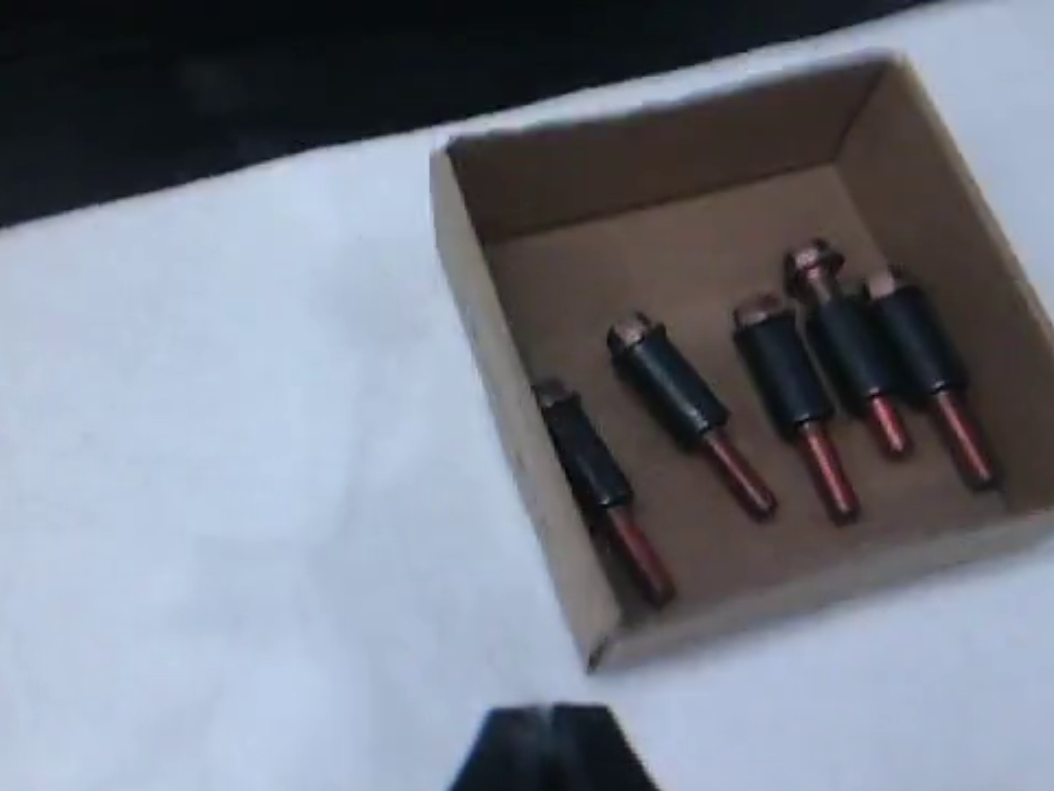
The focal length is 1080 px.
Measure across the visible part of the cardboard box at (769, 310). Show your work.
Real size ≈ 15.3 cm
Opposite edges: (704, 97), (857, 595)
Size in the image = √((857 - 704)² + (595 - 97)²) = 521 px
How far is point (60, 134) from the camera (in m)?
0.357
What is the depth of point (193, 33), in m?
0.377
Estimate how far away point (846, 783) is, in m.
0.297
